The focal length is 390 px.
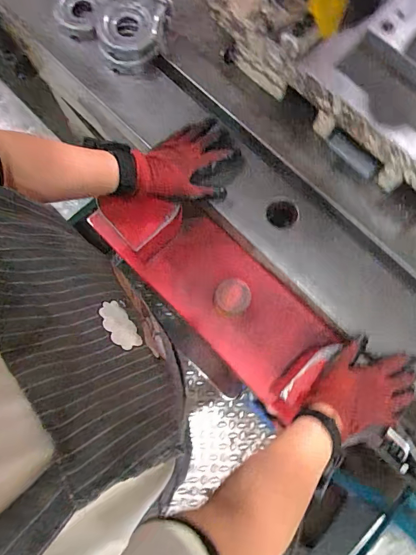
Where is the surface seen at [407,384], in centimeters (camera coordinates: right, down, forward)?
(26.9, 14.4, 52.6)

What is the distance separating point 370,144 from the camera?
575mm

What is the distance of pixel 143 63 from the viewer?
2.226 feet

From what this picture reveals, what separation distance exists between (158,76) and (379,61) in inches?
13.89

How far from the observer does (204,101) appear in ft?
2.231

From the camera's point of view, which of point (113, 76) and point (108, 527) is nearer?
point (108, 527)

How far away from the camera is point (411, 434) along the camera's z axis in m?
0.785

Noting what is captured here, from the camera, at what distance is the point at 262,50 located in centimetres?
61.0

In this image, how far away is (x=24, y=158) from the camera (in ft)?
1.593

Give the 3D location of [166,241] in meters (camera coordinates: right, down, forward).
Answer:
(-0.069, -0.059, 0.645)

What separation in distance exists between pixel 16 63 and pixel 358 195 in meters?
0.761

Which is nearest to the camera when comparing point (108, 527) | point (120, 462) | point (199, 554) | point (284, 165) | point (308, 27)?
point (108, 527)

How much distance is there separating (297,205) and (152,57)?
0.361m

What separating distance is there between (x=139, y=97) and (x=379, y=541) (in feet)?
3.350

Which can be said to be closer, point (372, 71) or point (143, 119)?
point (372, 71)

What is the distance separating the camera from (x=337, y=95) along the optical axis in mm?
565

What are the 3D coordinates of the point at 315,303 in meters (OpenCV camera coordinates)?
(0.168, 0.041, 0.607)

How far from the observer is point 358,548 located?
84.9cm

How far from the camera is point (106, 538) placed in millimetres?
198

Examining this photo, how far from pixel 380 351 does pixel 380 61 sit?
16.71 inches

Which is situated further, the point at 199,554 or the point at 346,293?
the point at 346,293

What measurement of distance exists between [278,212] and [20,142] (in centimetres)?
38.2

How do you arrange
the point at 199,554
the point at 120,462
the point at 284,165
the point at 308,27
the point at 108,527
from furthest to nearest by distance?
the point at 284,165 > the point at 308,27 > the point at 199,554 > the point at 120,462 > the point at 108,527
